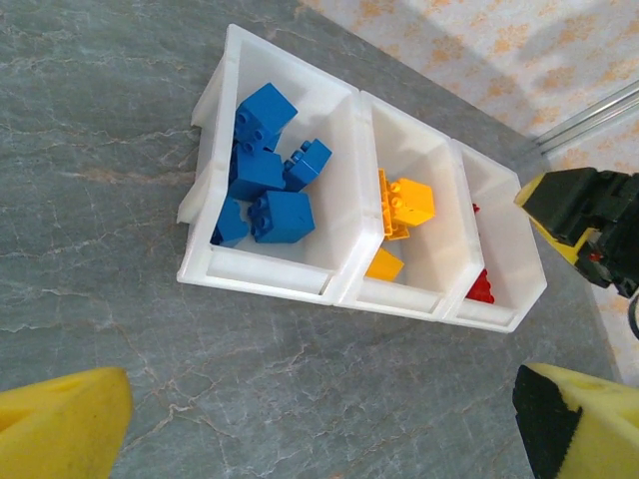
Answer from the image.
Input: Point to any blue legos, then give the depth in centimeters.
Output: column 265, row 165, 30.8 centimetres
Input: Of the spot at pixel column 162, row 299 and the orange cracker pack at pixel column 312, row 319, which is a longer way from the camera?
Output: There isn't an orange cracker pack in this view.
